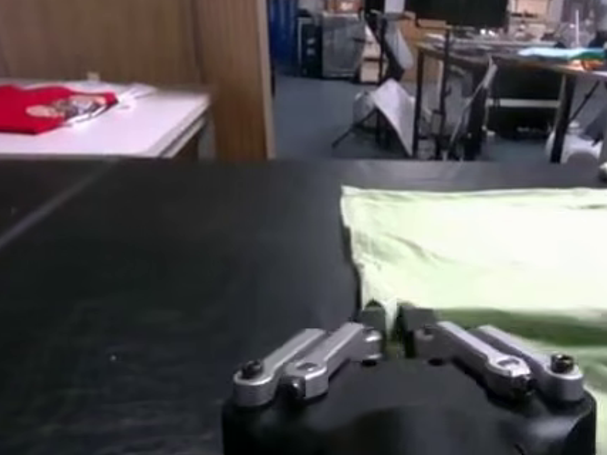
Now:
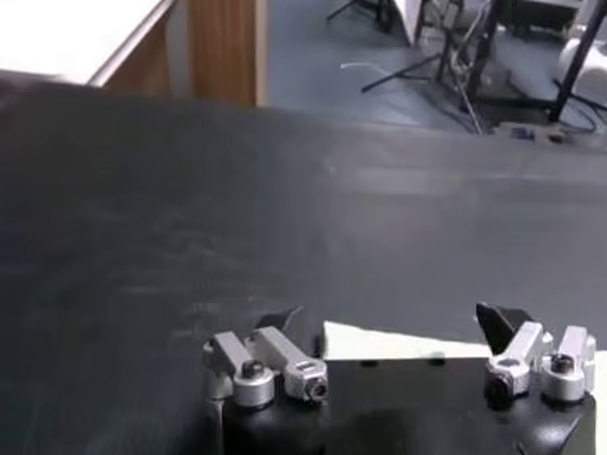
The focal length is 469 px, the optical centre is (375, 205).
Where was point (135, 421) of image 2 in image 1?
[199, 276]
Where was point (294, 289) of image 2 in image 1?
[288, 231]
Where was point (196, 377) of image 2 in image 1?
[231, 262]
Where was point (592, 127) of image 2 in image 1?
hidden
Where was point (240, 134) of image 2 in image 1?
[254, 172]
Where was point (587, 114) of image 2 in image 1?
hidden
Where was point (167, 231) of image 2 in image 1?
[210, 213]
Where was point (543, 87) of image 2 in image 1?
hidden
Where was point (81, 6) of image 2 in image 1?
[143, 124]
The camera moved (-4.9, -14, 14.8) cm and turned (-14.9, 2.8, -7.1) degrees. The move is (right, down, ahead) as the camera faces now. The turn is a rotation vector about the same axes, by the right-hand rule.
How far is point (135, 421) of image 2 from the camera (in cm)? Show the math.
Match in image 1: (199, 276)
Lens distortion: small
With the camera's turn undone = (199, 276) rotated by (14.9, -2.8, 7.1) degrees = (172, 129)
Parallax in y = 129 - 421 = -292 px
Pixels from centre = 129 - 205 = -76 px
Depth = (focal length * move down - pixels from centre * move ahead) / parallax = (469 * (-14) - (-76) * 14.8) / (-292) = (-6566 - (-1124.8)) / (-292) = -5441.2 / (-292) = 18.6 cm
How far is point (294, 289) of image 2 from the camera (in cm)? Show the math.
Match in image 1: (288, 231)
Lens distortion: small
With the camera's turn undone = (288, 231) rotated by (14.9, -2.8, 7.1) degrees = (267, 95)
Parallax in y = 95 - 289 = -194 px
Pixels from centre = 95 - 205 = -110 px
Depth = (focal length * move down - pixels from centre * move ahead) / parallax = (469 * (-14) - (-110) * 14.8) / (-194) = (-6566 - (-1628)) / (-194) = -4938 / (-194) = 25.5 cm
